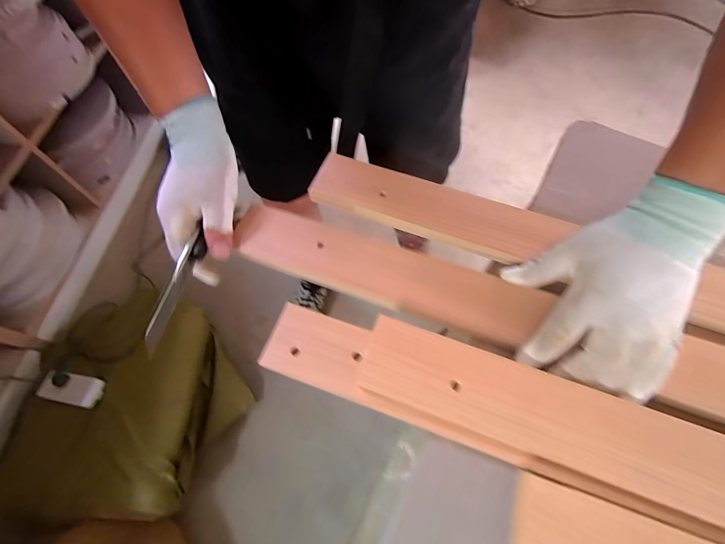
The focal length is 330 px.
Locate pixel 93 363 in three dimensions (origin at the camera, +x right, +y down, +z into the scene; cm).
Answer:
(-73.9, 25.1, 91.7)

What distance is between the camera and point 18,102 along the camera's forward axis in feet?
3.00

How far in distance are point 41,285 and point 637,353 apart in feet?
4.42

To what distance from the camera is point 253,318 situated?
1.11 meters

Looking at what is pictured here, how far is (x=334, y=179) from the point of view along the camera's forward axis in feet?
1.19

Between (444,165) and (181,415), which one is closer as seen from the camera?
(444,165)

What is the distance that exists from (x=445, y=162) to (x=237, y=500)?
955 mm

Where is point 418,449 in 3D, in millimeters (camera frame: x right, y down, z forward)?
(111, 353, 666)

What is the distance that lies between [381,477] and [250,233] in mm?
596

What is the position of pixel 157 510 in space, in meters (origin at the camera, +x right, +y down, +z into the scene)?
(-0.456, 0.530, 0.744)

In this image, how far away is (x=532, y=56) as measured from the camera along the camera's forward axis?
163.4 centimetres

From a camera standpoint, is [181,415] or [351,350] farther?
[181,415]

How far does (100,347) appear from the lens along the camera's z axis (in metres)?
0.95

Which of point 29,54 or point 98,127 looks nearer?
point 29,54

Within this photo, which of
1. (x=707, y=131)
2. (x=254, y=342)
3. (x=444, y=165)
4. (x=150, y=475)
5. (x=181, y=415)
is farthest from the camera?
(x=254, y=342)

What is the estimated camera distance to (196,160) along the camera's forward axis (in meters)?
0.31

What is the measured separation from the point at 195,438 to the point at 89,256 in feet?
2.41

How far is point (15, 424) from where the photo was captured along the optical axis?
91.3cm

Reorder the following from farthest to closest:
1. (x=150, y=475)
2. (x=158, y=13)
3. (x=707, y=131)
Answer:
(x=150, y=475) > (x=158, y=13) > (x=707, y=131)

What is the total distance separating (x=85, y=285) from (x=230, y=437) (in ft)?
2.33

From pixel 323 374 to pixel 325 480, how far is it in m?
0.79

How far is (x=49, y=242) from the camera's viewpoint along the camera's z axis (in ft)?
3.29

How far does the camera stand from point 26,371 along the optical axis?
0.94m
